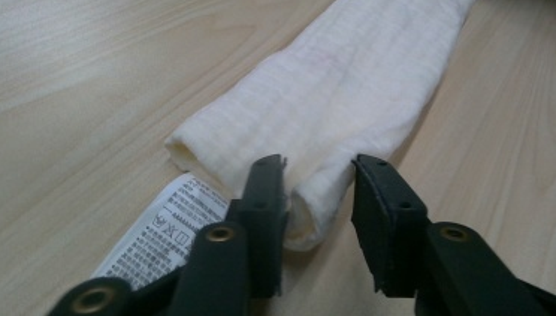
- Length of the straight line joining the care label at x=156, y=231 and the spot at pixel x=51, y=48? Roughly is fine.
- About 11 cm apart.
- What's the range from the camera to the cloth at x=329, y=104? Roughly is fine.
- Somewhere near 14 cm.
- I need to know which of the care label at x=156, y=231 and the spot at pixel x=487, y=175 is farther from the camera.
- It would be the spot at pixel x=487, y=175.
- Tell me how far it is between the spot at pixel x=435, y=297 and the cloth at x=329, y=104. Roughly is fine.
- It comes to 9 cm.
